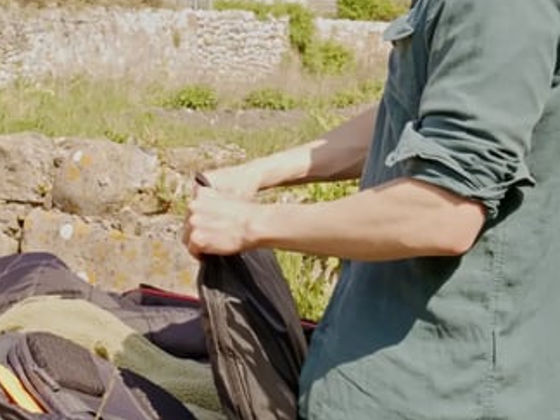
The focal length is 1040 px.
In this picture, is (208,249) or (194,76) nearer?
(208,249)

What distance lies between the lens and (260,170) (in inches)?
90.5

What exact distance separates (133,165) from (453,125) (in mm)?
3153

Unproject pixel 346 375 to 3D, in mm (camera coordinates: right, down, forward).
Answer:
(116, 291, 1835)

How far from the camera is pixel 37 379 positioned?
2.38 metres

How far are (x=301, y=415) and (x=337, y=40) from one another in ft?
79.5

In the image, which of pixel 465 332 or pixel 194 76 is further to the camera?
pixel 194 76

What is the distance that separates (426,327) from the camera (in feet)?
5.85

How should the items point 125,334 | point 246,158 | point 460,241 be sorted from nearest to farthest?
point 460,241 → point 125,334 → point 246,158

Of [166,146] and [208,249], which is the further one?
[166,146]

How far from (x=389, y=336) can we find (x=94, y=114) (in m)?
12.2

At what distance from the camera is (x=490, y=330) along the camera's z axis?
176 cm

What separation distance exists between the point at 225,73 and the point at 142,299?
752 inches

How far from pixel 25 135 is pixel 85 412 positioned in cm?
260

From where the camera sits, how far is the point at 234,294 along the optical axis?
2064 mm

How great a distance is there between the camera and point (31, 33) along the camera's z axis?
1701 centimetres

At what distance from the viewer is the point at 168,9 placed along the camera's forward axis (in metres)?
22.1

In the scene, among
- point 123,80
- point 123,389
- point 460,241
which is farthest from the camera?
point 123,80

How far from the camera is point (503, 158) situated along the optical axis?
1626mm

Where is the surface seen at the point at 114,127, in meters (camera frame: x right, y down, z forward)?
(-1.94, -0.98, 12.14)

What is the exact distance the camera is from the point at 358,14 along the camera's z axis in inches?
1201

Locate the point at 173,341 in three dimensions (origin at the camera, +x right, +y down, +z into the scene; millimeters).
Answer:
(-310, 383, 3015)

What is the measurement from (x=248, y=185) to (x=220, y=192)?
76 mm
